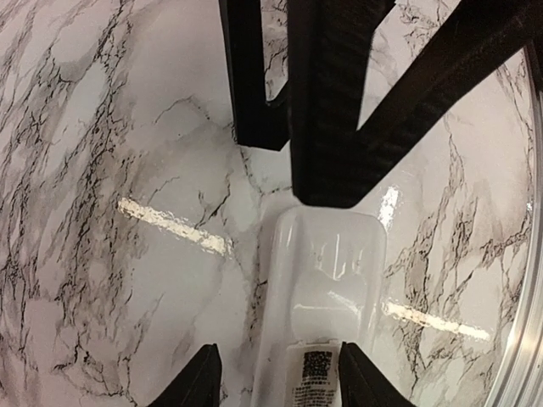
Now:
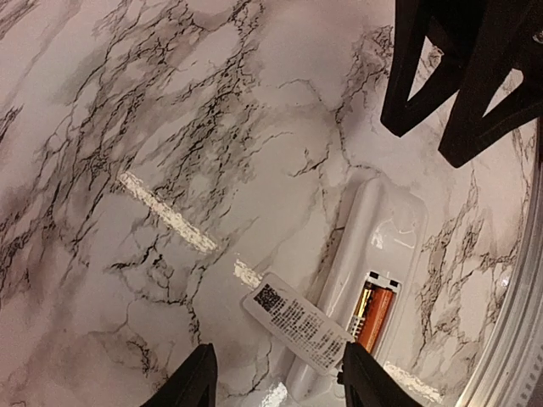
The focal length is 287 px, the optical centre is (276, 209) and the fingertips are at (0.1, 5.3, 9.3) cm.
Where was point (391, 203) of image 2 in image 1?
[315, 243]
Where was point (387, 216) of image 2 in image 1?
[311, 266]
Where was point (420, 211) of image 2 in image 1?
[367, 235]
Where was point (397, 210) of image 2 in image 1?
[327, 250]
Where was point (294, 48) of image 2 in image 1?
[169, 62]
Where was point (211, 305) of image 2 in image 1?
[147, 393]
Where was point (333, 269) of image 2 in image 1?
[262, 341]
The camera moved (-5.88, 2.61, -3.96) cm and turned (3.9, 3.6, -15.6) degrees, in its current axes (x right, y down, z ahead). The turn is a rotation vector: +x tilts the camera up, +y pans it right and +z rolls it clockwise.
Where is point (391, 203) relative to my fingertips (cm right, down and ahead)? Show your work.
Match in image 1: (315, 243)
Lens distortion: small
With the camera's turn undone = (315, 243) rotated by (-3.9, -3.6, 15.6) degrees = (284, 269)
Parallax in x = 284 - 391 = -107 px
Pixels from centre = 284 - 276 = 8 px
Depth = (focal length * move right - pixels from centre * move ahead) / parallax = (287 * (-5.88) - 8 * (-3.96)) / (-107) = (-1687.56 - (-31.68)) / (-107) = -1655.88 / (-107) = 15.5 cm
Right of the camera ~ 6.6 cm
Down from the camera ~ -0.4 cm
Offset = (right, down, depth) - fingertips = (6.6, -0.4, 15.5) - (0.1, 5.3, 9.3) = (6.5, -5.7, 6.2) cm
Is that point where the fingertips would close? no
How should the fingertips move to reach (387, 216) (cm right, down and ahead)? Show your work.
Match in image 1: (311, 266)
Lens distortion: small
With the camera's turn undone = (311, 266) rotated by (-3.9, -3.6, 15.6) degrees = (274, 291)
Parallax in x = 274 - 387 = -113 px
Pixels from centre = 274 - 276 = -2 px
Depth = (focal length * move right - pixels from centre * move ahead) / parallax = (287 * (-5.88) - (-2) * (-3.96)) / (-113) = (-1687.56 - 7.92) / (-113) = -1695.48 / (-113) = 15.0 cm
Right of the camera ~ 6.1 cm
Down from the camera ~ 0.4 cm
Offset = (right, down, depth) - fingertips = (6.1, 0.4, 15.0) - (0.1, 5.3, 9.3) = (6.0, -4.9, 5.7) cm
Is that point where the fingertips would close? no
